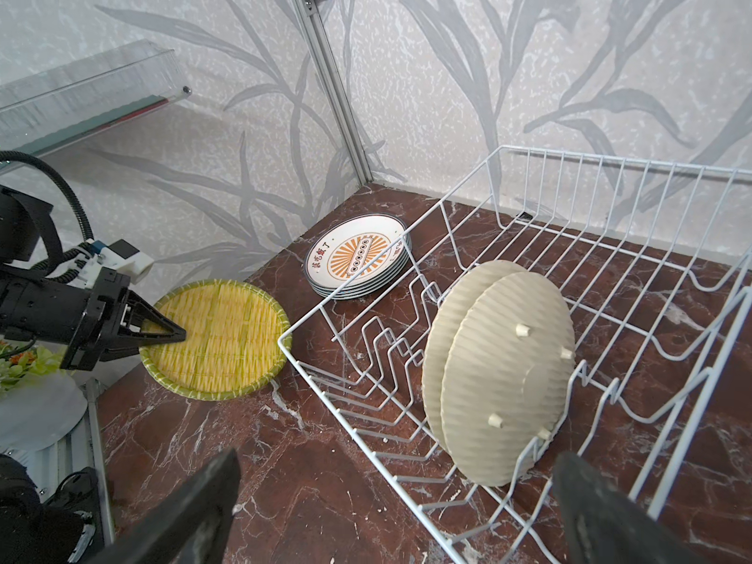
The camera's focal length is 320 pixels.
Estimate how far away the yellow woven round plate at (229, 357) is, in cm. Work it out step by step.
Real size ~ 16.8 cm
Opposite edges: (208, 400), (220, 279)
Apparent size = sqrt((220 - 208)**2 + (400 - 279)**2) = 122 px
Distance from the camera = focal length * real size / apparent size = 320 * 16.8 / 122 = 44.1 cm
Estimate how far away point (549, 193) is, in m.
0.551
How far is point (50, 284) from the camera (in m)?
0.318
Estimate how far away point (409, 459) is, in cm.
34.2
